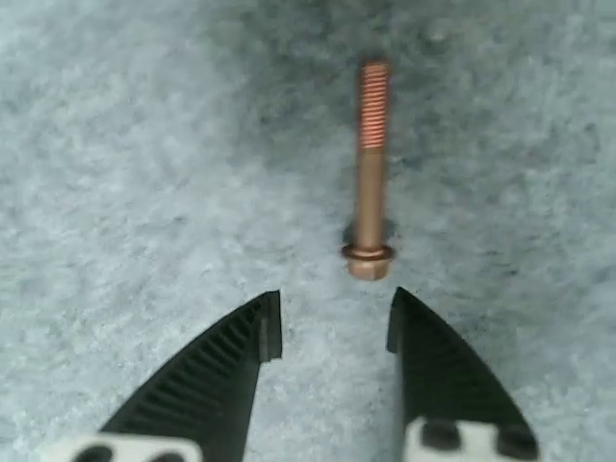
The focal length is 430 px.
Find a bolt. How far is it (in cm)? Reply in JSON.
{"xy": [371, 173], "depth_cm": 15.0}
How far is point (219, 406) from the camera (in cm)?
8.7
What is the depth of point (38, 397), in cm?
19.8
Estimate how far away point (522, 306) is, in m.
0.181
